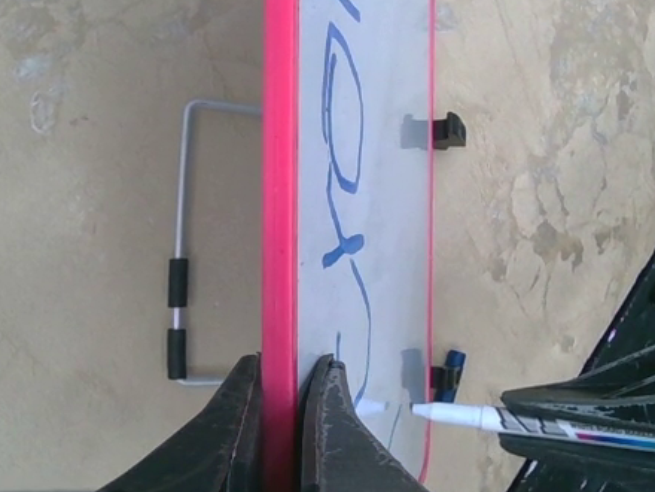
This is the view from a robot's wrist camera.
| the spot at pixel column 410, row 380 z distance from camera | 29.6 cm |
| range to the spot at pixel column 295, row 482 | 10.9 cm |
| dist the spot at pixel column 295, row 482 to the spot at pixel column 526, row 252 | 36.5 cm |
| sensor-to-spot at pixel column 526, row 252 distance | 44.2 cm |
